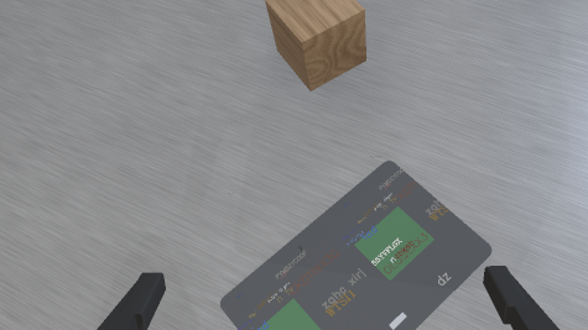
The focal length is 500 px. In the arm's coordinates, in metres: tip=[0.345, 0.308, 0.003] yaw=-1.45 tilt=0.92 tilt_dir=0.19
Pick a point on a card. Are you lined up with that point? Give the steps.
Card: at (355, 279)
Where the gripper would land if lowered vertically: (328, 289)
Error right in the picture ≈ 0.009 m
Error up in the picture ≈ 0.003 m
Picture right, in the arm's axes = (cos(yaw), sin(yaw)) = (cos(-1.45), sin(-1.45)) = (0.121, -0.993)
Picture up, in the arm's axes = (-sin(yaw), cos(yaw)) = (0.993, 0.121)
Move = error right × picture right + error up × picture up = 0.009 × (0.121, -0.993) + 0.003 × (0.993, 0.121) = (0.004, -0.009) m
Target = tip + move = (0.345, 0.308) + (0.004, -0.009) = (0.349, 0.299) m
Distance to move = √(0.004² + (-0.009)²) = 0.010 m
Lined up (within 0.02 m)? 0.010 < 0.02, so yes
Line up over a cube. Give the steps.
Cube: at (318, 29)
Where the gripper would land if lowered vertically: (328, 289)
Error right in the picture ≈ 0.001 m
Error up in the picture ≈ 0.097 m
Picture right, in the arm's axes = (cos(yaw), sin(yaw)) = (cos(-1.45), sin(-1.45)) = (0.121, -0.993)
Picture up, in the arm's axes = (-sin(yaw), cos(yaw)) = (0.993, 0.121)
Move = error right × picture right + error up × picture up = 0.001 × (0.121, -0.993) + 0.097 × (0.993, 0.121) = (0.096, 0.011) m
Target = tip + move = (0.345, 0.308) + (0.096, 0.011) = (0.441, 0.319) m
Distance to move = √(0.096² + 0.011²) = 0.097 m
Already lined up (within 0.02 m)? 0.097 ≥ 0.02, so no
